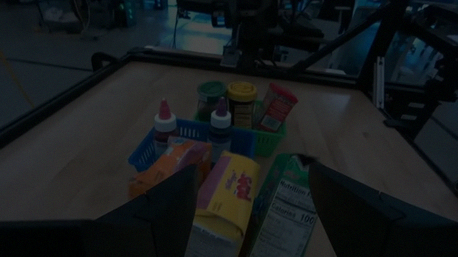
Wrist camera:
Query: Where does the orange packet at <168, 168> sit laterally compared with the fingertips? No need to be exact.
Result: 6 centimeters left
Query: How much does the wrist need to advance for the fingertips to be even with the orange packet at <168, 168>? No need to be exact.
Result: 5 centimeters
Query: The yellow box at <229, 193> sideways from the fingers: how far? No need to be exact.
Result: 1 centimeter left
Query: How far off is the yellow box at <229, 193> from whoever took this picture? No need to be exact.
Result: 16 centimeters
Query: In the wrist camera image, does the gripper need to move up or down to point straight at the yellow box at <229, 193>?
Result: down
